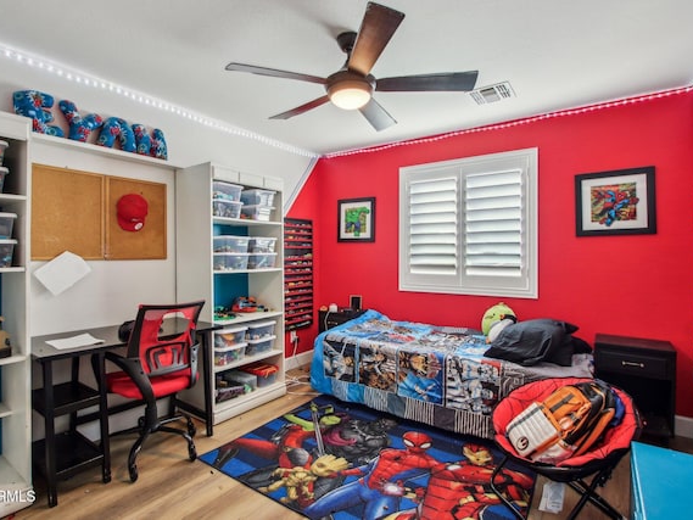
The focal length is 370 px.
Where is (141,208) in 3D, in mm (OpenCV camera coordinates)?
(-1574, -393, 2828)

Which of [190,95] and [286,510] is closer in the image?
[286,510]

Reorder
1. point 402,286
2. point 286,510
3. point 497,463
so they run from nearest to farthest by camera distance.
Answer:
point 286,510 → point 497,463 → point 402,286

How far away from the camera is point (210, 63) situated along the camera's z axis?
8.09ft

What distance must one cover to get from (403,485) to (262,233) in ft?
8.20

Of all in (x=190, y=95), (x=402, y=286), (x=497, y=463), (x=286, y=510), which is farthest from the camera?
(x=402, y=286)

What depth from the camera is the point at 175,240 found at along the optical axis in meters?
3.19

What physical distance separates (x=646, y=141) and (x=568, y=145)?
525 millimetres

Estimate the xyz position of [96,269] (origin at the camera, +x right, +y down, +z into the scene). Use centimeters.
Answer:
(-183, 7, 269)

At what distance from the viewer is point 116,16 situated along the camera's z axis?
1.96 metres

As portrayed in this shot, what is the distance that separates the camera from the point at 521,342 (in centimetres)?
272

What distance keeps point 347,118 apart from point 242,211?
1291 millimetres

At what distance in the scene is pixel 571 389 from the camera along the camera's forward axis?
211 cm

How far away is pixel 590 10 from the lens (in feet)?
6.39

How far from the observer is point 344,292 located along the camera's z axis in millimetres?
4610

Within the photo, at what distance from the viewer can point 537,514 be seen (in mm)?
1979

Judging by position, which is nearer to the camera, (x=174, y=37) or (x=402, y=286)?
(x=174, y=37)

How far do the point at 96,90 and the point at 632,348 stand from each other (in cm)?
417

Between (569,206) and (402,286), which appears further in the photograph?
(402,286)

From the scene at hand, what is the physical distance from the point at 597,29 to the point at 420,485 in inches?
109

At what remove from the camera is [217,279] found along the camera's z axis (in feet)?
11.4

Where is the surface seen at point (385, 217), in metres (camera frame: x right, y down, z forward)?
(0.44, -0.49, 4.30)

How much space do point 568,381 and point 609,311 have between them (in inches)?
50.2
